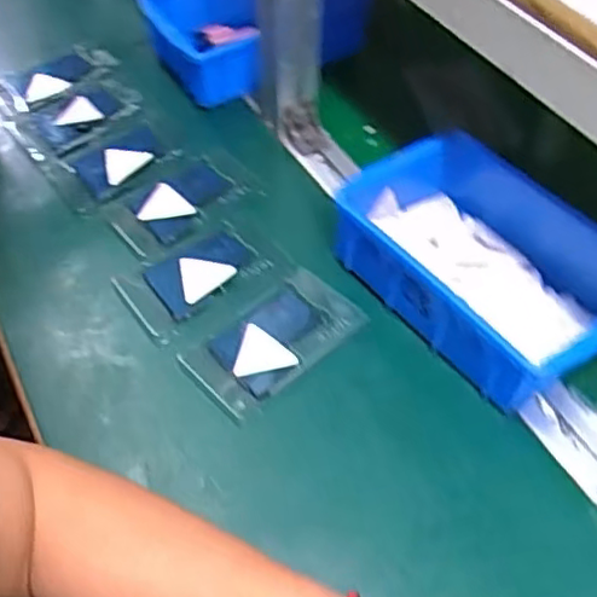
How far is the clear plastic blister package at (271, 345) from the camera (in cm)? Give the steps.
Edge pixels: (204, 392), (334, 289)
Real size ≈ 12.1 cm
Size in the image = √((334 - 204)² + (392 - 289)²) = 166 px
Focal length ≈ 750 px
Distance from the camera = focal length · real size / size in the image = 750 · 12.1 / 166 = 54.7 cm
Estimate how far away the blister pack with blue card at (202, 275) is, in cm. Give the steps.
Edge pixels: (141, 327), (271, 241)
Real size ≈ 12.5 cm
Size in the image = √((271 - 141)² + (327 - 241)²) = 156 px
Distance from the camera = focal length · real size / size in the image = 750 · 12.5 / 156 = 60.1 cm
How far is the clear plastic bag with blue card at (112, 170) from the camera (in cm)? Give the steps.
Edge pixels: (61, 195), (162, 132)
Real size ≈ 11.0 cm
Size in the image = √((162 - 61)² + (195 - 132)²) = 119 px
Distance from the camera = focal length · real size / size in the image = 750 · 11.0 / 119 = 69.3 cm
